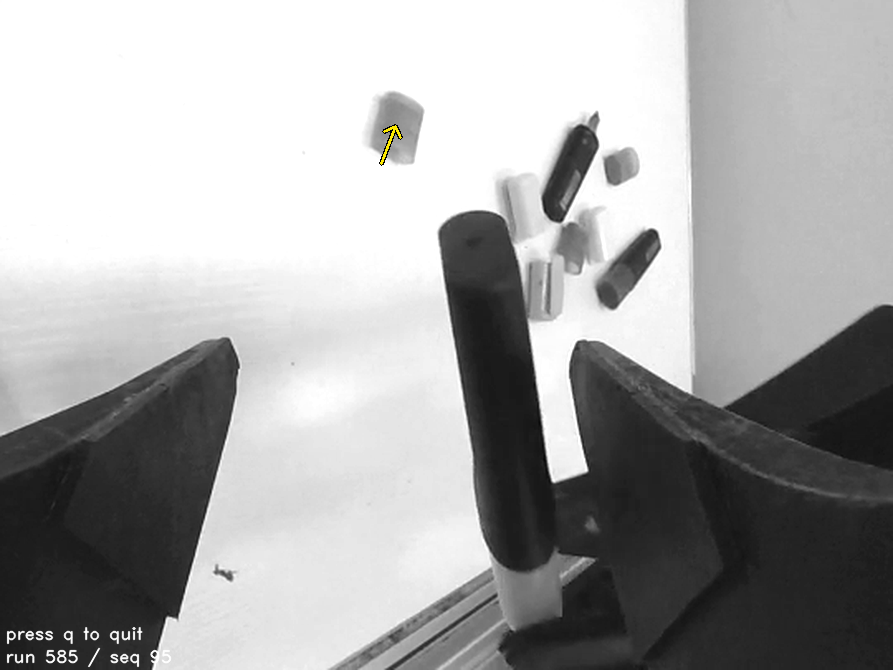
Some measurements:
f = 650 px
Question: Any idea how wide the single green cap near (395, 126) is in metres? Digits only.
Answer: 0.024

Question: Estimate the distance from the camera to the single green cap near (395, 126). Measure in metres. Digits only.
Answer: 0.333

